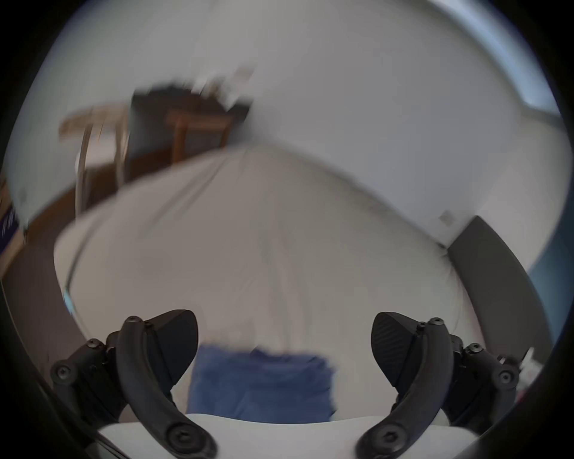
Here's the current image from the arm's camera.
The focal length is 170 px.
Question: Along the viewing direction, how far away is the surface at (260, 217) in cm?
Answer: 60.8 cm

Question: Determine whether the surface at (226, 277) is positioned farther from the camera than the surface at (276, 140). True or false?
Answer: false

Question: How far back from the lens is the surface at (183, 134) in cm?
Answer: 75.9 cm

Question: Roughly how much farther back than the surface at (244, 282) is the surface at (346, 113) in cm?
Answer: 64.3 cm

